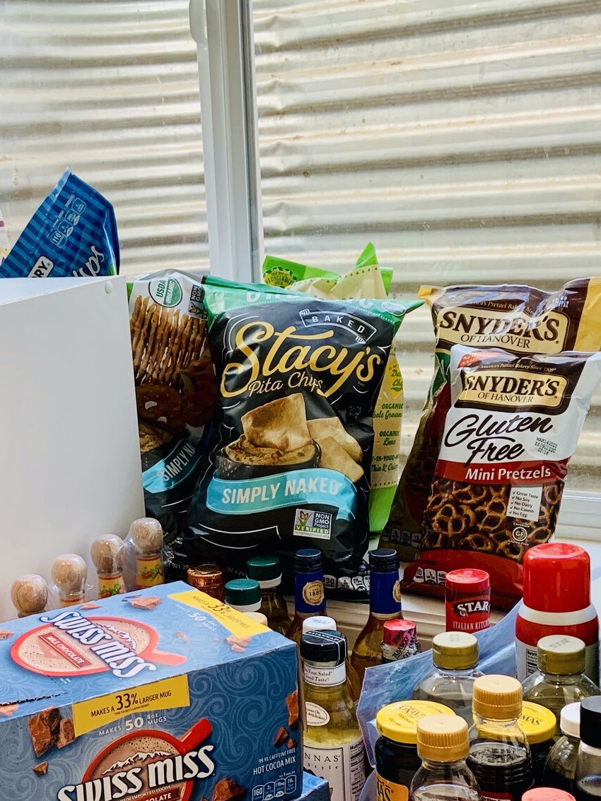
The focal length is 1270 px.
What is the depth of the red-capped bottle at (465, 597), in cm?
129.6
